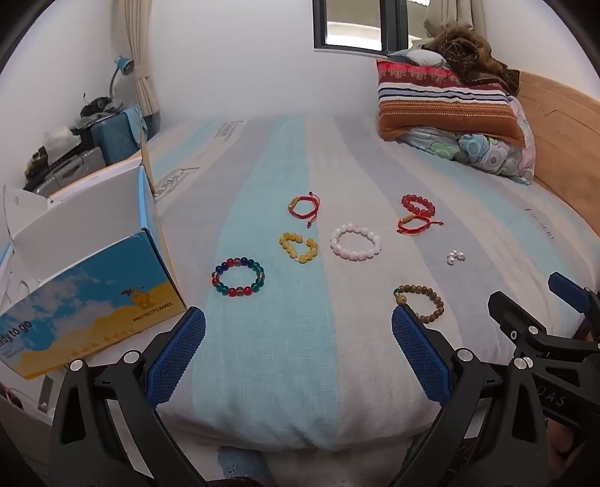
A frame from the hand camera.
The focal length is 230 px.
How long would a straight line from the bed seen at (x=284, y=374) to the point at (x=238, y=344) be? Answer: 57mm.
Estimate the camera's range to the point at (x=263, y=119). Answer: 1073mm.
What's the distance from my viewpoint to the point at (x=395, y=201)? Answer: 427mm.
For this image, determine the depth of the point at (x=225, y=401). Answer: 169mm.
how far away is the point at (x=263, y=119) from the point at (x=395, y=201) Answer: 945mm.
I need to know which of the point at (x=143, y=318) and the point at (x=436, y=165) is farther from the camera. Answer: The point at (x=436, y=165).
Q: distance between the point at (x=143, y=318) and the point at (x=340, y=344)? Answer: 215mm.
